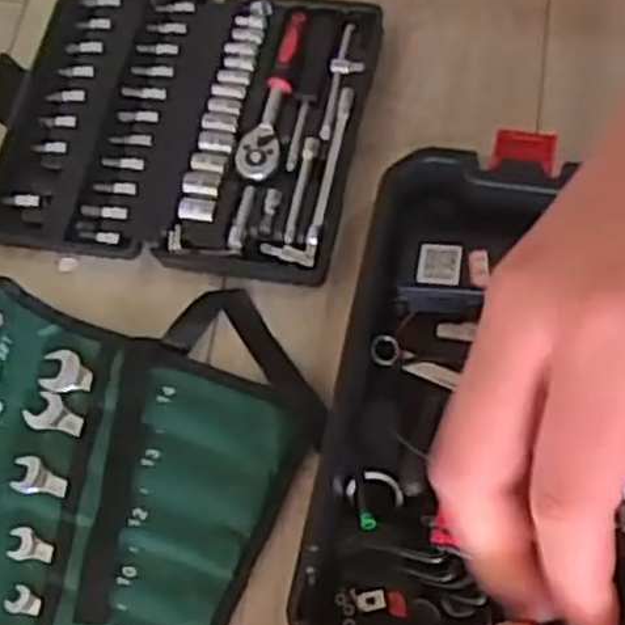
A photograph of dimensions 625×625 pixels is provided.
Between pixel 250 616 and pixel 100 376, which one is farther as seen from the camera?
pixel 100 376

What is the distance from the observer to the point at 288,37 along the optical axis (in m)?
0.678

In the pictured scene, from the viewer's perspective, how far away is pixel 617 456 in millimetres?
207

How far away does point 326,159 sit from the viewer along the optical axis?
0.647 metres

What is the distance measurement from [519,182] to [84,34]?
0.354 meters

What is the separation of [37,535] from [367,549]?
208 millimetres

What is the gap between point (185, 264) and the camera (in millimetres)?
626

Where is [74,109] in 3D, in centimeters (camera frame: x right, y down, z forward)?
(-16.9, -14.3, 70.0)

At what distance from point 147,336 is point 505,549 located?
16.77 inches

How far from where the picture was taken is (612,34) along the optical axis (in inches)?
26.47

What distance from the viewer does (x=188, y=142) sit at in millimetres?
667

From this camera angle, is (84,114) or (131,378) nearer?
(131,378)

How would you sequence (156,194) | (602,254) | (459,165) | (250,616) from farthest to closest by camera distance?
(156,194) → (459,165) → (250,616) → (602,254)

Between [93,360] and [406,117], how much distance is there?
0.907 ft

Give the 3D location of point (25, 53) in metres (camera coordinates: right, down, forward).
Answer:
(-0.208, -0.187, 0.723)

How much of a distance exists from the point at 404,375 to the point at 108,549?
0.681 ft

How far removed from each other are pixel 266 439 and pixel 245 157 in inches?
7.88

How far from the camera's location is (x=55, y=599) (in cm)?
54.2

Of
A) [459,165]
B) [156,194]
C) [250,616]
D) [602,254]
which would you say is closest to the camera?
[602,254]

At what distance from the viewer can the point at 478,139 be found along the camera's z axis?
665 millimetres

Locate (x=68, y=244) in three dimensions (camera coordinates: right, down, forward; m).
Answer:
(-0.164, -0.044, 0.649)

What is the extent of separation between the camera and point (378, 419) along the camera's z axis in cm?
53.9
